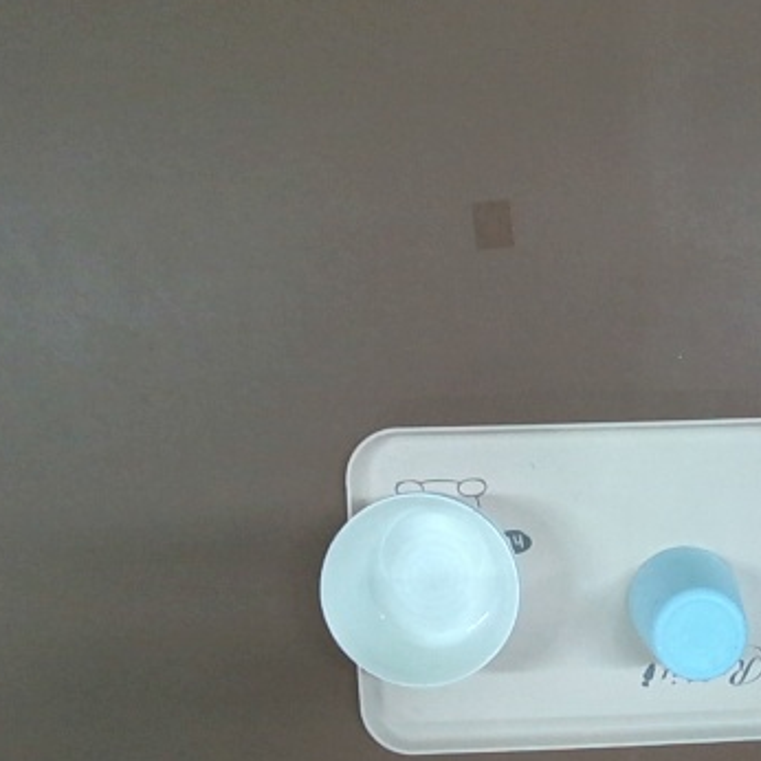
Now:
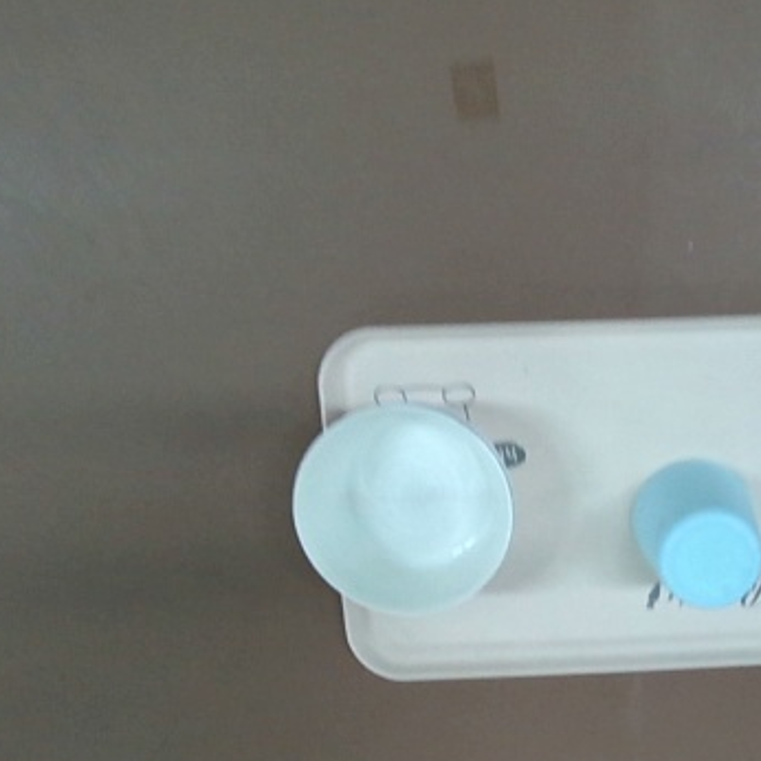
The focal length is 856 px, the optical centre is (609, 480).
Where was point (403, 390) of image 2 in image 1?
[422, 483]
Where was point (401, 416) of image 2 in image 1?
[419, 506]
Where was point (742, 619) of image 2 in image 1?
[731, 696]
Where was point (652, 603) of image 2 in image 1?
[647, 681]
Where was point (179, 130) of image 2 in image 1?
[234, 257]
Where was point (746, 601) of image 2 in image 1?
[735, 679]
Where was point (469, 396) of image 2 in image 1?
[481, 489]
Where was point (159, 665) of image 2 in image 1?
[183, 739]
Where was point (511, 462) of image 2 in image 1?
[518, 549]
